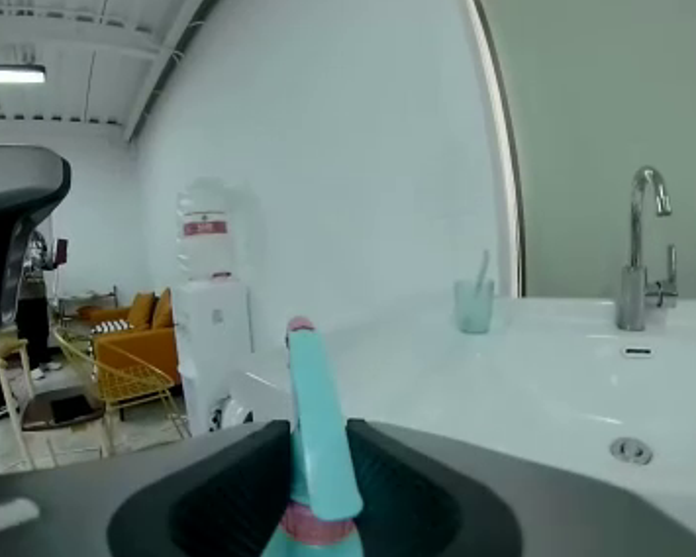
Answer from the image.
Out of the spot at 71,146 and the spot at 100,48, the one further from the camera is the spot at 71,146.
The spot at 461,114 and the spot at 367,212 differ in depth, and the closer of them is the spot at 461,114.
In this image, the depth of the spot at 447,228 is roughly 67.7 centimeters.
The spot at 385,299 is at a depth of 81.8 centimeters.
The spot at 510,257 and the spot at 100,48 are 288.8 centimeters apart.
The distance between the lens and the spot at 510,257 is 69.5 centimeters.
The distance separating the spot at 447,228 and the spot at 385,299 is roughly 25.9 centimeters.
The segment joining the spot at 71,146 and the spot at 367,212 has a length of 412.2 centimeters.
